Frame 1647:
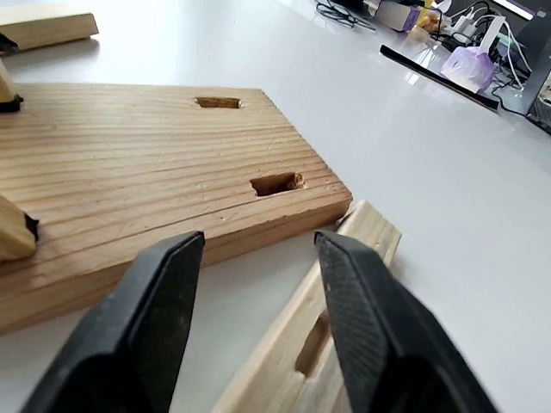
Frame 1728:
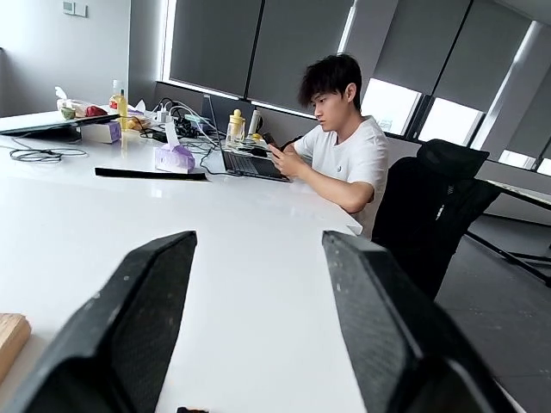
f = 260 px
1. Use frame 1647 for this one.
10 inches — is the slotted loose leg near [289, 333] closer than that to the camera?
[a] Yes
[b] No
[a]
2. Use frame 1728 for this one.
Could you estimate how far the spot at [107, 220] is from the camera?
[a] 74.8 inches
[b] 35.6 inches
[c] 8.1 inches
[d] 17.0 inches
[d]
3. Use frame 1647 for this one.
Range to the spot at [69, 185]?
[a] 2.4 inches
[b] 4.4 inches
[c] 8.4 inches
[b]
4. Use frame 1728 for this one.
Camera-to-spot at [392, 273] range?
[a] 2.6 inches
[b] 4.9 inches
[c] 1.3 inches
[a]
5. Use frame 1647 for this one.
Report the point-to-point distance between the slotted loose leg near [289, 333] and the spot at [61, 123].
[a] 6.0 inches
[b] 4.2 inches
[a]
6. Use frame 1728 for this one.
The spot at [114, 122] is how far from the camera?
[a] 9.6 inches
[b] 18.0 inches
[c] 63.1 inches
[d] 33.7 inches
[d]
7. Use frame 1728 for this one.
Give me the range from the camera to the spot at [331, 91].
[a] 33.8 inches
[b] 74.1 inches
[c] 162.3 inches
[a]
